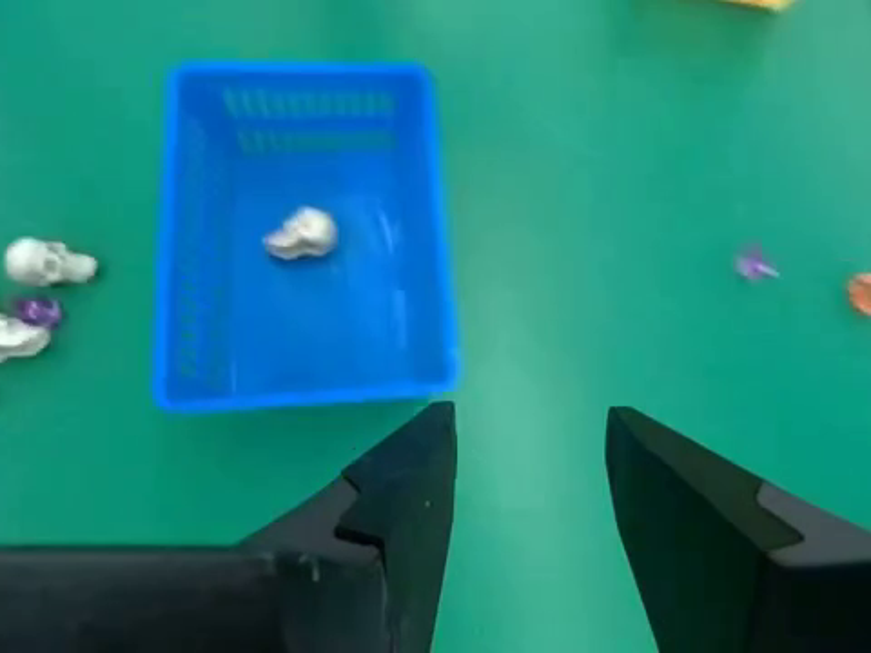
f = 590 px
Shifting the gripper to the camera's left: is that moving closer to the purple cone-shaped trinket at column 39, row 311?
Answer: yes
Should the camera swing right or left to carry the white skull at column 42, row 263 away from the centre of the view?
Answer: right
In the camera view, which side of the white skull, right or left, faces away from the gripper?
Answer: left
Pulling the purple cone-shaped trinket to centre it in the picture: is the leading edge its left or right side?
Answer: right
